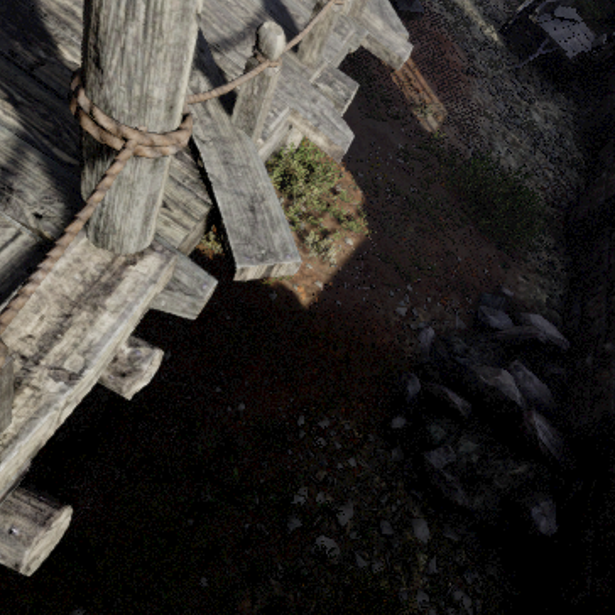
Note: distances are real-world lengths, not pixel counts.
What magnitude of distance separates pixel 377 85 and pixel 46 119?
26.8 feet

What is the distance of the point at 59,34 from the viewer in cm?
381

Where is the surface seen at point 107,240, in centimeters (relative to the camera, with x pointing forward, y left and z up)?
(281, 102, 32)

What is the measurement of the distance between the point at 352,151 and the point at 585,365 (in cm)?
468

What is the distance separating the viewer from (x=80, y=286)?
2669 mm

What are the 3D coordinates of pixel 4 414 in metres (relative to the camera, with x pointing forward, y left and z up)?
(2.06, 1.18, -0.43)

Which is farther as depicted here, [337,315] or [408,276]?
[408,276]

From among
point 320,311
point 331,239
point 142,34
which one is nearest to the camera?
point 142,34

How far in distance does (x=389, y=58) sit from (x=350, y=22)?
0.55 m

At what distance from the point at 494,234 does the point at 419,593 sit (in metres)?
6.05

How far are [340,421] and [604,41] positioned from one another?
12.7m

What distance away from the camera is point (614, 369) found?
20.7 ft

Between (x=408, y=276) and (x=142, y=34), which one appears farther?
(x=408, y=276)

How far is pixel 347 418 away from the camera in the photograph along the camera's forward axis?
584 centimetres

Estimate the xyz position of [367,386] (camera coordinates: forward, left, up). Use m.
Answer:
(6.24, -0.70, -0.95)

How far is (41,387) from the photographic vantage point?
2316mm

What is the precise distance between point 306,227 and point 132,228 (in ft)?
15.4

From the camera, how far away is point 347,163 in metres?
8.62

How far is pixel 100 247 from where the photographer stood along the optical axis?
2.83 m

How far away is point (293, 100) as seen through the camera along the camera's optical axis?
4829 millimetres

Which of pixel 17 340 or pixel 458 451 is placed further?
pixel 458 451

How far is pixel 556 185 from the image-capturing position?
456 inches

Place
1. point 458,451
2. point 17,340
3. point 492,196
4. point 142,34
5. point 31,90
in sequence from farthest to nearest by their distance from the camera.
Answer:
point 492,196 > point 458,451 > point 31,90 > point 17,340 > point 142,34
